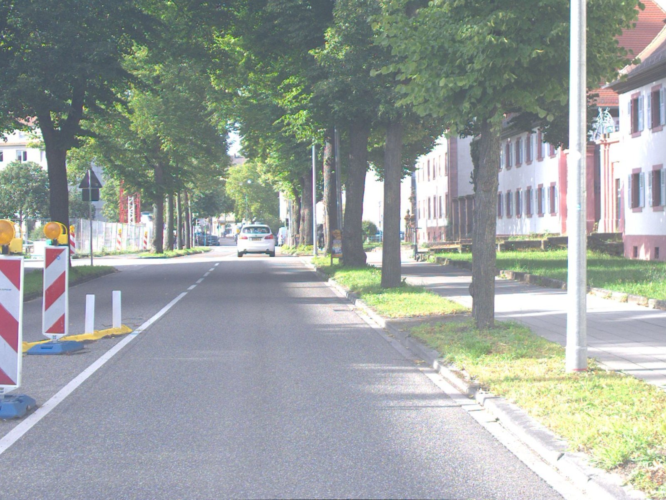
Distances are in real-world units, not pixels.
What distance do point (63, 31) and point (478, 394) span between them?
17.6 metres

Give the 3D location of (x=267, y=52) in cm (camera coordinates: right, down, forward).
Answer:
(-214, -644, 4682)

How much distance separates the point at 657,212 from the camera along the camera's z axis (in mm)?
55764

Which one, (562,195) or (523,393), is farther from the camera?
(562,195)

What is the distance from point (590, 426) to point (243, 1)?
1220 inches

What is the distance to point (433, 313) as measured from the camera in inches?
858

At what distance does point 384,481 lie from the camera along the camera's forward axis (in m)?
8.53

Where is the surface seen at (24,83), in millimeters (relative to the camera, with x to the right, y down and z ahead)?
(-6001, -3225, 27763)

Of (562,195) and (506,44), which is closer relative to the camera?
(506,44)

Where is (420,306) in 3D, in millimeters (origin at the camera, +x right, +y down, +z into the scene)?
(1395, 904, 22785)

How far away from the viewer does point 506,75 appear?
16.9 m

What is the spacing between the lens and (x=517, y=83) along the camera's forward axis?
16707 mm

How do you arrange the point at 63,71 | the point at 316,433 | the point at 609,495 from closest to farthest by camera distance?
the point at 609,495 → the point at 316,433 → the point at 63,71

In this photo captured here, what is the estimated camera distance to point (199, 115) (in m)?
73.4

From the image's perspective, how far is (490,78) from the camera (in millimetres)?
16852

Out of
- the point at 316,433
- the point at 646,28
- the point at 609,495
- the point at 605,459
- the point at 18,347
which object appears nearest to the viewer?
the point at 609,495

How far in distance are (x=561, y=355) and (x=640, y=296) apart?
31.0ft

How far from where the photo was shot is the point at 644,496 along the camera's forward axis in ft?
24.8

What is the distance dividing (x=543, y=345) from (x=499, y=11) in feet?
13.5

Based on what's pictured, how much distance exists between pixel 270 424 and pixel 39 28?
21.1 m

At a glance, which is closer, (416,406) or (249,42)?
(416,406)

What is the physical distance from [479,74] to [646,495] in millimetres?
9839

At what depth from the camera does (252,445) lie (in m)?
9.86
